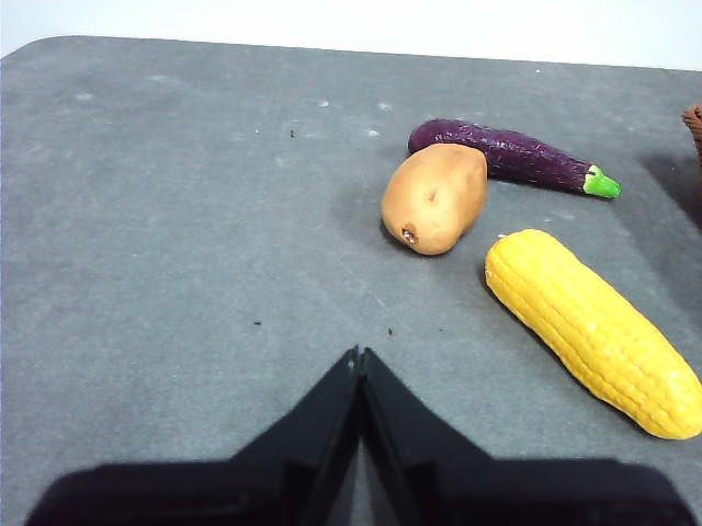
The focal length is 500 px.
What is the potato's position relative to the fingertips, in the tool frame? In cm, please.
4.7 cm to the right, 0.9 cm up and 18.4 cm forward
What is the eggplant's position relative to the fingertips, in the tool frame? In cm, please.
12.6 cm to the right, 1.2 cm up and 28.6 cm forward
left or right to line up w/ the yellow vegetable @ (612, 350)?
Right
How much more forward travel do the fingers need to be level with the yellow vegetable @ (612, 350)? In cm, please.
8.7 cm
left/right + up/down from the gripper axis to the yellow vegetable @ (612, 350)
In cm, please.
11.6 cm to the right and 4.6 cm down
